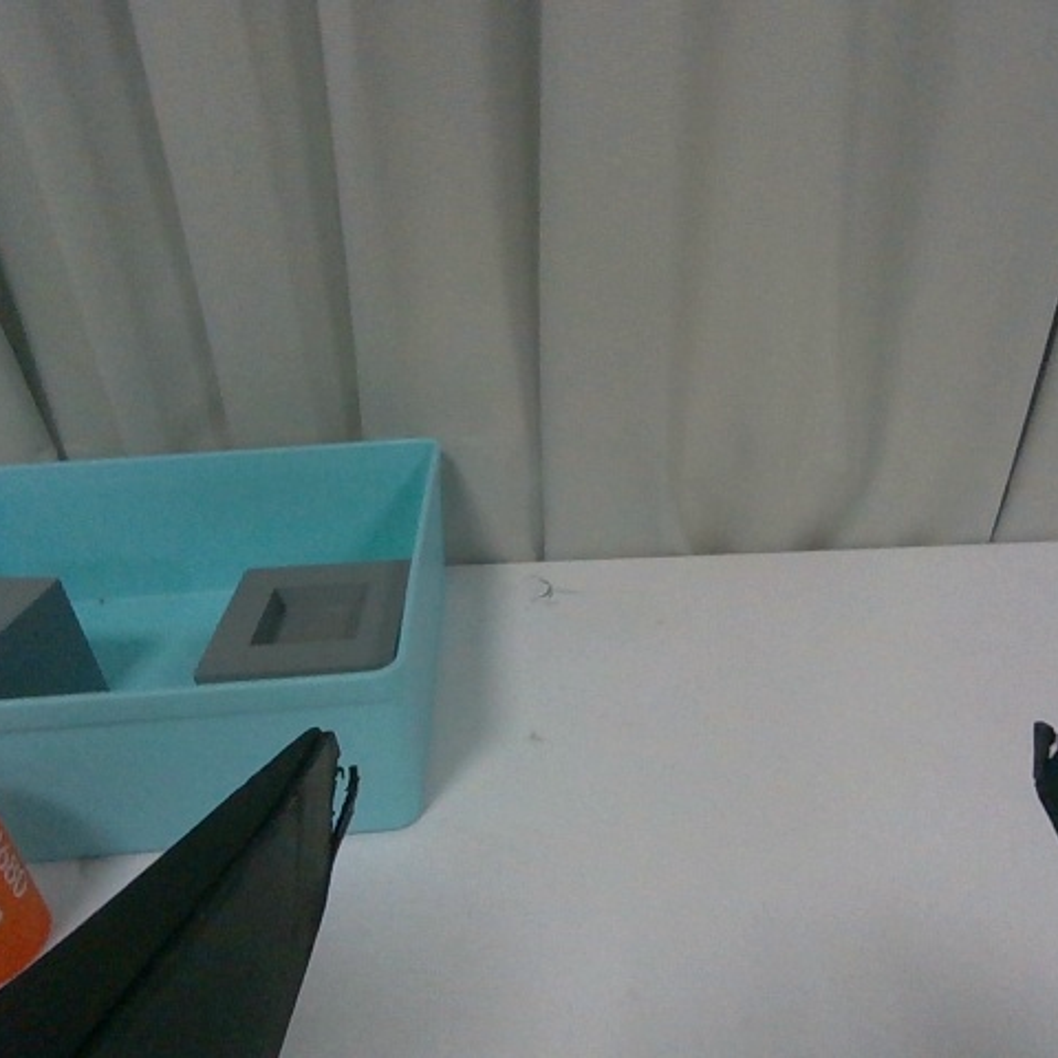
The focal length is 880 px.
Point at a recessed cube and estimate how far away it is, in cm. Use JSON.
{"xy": [294, 618], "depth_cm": 44.9}
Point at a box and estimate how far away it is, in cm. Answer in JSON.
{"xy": [104, 772], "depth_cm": 37.5}
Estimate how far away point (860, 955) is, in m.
0.360
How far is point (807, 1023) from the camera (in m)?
0.336
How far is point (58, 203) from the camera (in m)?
0.465
